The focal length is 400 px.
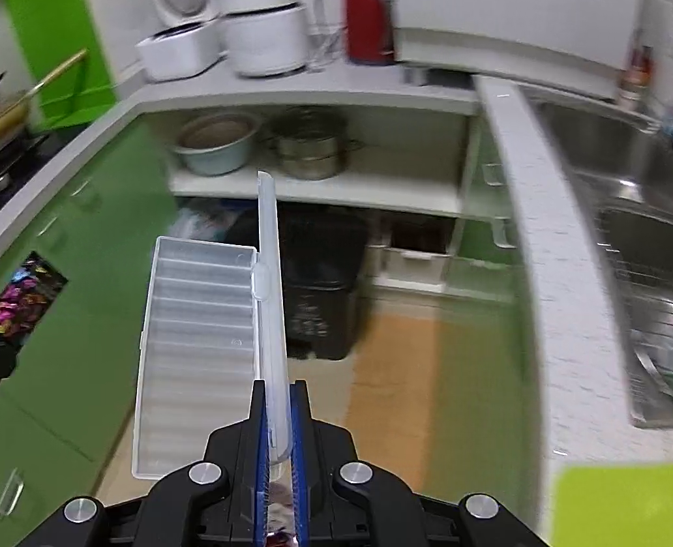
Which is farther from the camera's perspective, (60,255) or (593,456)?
(60,255)

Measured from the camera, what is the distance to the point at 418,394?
1.17 m

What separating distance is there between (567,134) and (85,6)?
1.25 m

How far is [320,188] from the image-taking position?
1.20 metres

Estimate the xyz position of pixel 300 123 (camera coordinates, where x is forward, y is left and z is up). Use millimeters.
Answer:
(1202, 102, 473)

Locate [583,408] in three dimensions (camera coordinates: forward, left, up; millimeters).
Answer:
(277, -212, -107)

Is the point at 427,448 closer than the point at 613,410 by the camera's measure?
No

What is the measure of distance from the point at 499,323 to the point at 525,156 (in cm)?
25.0

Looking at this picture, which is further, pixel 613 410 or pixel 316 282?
pixel 316 282

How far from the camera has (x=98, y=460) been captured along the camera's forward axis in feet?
3.12

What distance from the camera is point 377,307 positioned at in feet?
4.64

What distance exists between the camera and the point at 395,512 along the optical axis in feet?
0.21

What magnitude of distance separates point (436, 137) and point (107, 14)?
108.5 centimetres

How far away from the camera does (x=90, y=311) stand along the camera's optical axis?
0.91 metres

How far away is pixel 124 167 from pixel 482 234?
0.91 meters

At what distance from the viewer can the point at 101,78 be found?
3.052ft

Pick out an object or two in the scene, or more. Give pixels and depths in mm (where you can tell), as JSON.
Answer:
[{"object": "bin", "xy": [322, 285], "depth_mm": 1005}, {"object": "clear plastic clamshell tray", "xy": [205, 351]}, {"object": "sink worktop", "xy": [531, 220], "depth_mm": 440}]

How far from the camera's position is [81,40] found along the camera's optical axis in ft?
2.74
